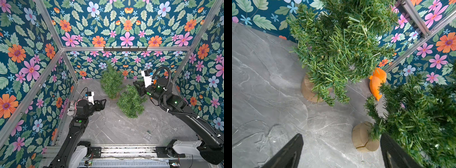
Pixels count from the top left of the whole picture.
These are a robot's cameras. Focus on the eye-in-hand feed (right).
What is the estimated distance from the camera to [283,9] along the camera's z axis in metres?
0.375

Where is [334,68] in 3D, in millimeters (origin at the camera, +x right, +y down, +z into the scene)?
(-23, -34, 219)

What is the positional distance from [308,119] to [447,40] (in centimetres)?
92.1

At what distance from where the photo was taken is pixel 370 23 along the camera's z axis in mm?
154

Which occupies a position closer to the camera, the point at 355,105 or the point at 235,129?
the point at 235,129

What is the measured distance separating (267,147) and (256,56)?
0.906ft

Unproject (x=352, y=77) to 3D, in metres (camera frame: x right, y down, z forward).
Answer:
(0.022, -0.017, 0.242)

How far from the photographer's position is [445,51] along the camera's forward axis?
614 millimetres

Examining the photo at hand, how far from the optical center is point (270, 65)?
1.087 ft

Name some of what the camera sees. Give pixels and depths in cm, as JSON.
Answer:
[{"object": "orange plush", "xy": [376, 82], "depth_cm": 58.7}]

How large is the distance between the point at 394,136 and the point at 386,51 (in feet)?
0.556

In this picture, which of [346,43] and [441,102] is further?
[441,102]

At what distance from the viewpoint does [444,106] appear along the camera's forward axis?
0.190m

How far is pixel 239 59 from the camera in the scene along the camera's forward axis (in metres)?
0.286

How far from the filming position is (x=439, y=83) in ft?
2.049

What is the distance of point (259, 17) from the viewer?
0.373 metres

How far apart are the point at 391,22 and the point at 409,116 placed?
0.183 meters

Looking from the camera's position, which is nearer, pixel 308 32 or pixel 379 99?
pixel 308 32
